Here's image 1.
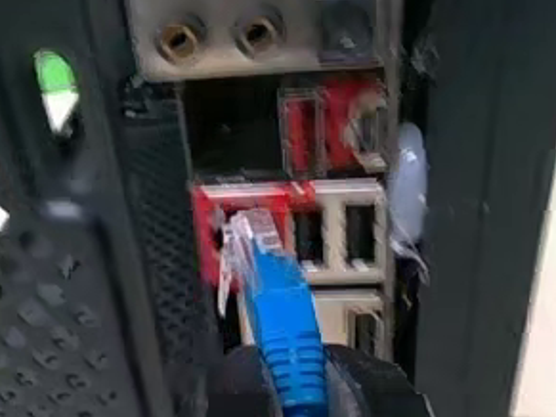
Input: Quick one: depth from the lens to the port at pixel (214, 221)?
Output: Its depth is about 132mm.
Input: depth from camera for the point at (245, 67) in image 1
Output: It's 118mm away.
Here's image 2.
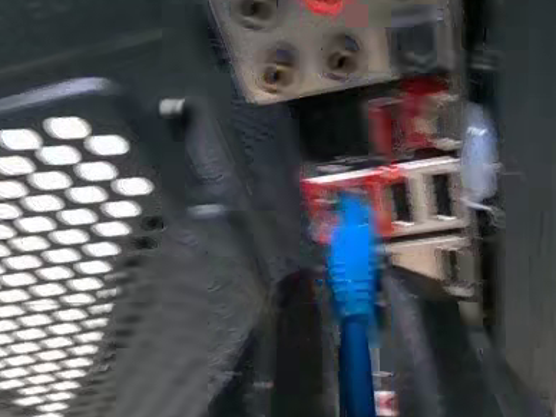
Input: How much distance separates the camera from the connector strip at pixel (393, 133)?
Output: Approximately 112mm.
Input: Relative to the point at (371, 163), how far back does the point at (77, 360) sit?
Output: 48mm more distance.
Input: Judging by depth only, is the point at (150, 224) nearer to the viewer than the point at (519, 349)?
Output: yes
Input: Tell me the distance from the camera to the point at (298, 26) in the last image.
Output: That's 97mm.
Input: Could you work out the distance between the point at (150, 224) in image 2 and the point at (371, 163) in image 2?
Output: They're about 50mm apart.
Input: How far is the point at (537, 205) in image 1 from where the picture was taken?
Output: Looks like 128mm.
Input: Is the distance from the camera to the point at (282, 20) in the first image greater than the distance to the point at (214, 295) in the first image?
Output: no
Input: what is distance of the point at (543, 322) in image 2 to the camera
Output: About 143mm from the camera.
